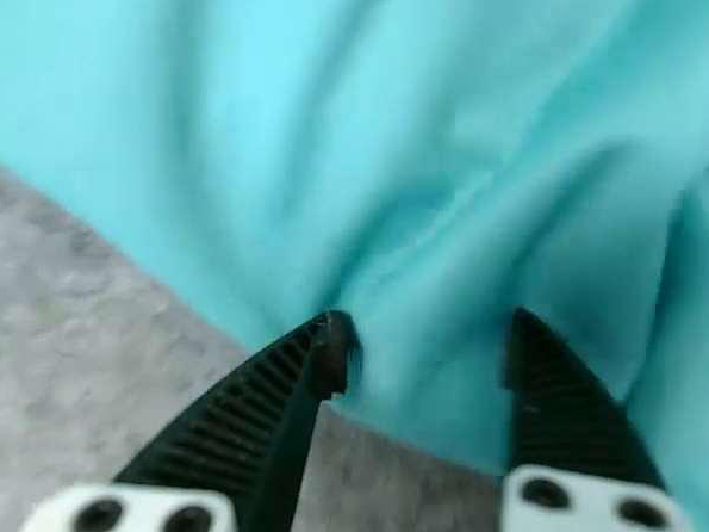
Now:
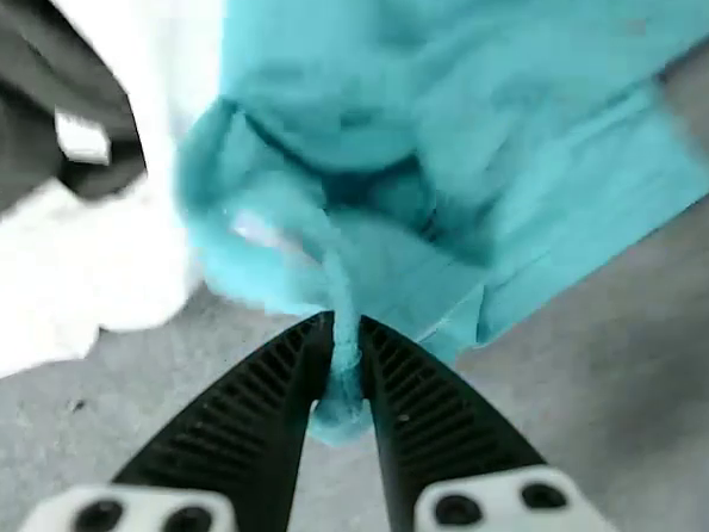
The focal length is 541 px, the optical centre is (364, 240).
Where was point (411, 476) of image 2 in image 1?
on the gripper
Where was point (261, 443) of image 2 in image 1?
on the gripper
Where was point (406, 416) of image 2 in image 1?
on the gripper
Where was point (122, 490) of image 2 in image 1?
on the gripper
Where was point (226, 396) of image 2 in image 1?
on the gripper
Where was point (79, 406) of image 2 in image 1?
out of view
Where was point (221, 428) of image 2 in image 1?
on the gripper
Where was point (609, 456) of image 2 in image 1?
out of view
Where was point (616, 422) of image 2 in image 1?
out of view
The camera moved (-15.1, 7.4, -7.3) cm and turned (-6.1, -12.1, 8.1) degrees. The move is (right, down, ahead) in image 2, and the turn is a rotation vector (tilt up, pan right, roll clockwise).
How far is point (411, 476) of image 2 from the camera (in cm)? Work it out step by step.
In image 1: it moves with the camera, so can't triangulate
Estimated depth ≈ 8.2 cm
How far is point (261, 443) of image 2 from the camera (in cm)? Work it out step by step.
In image 1: it moves with the camera, so can't triangulate
Estimated depth ≈ 8.9 cm
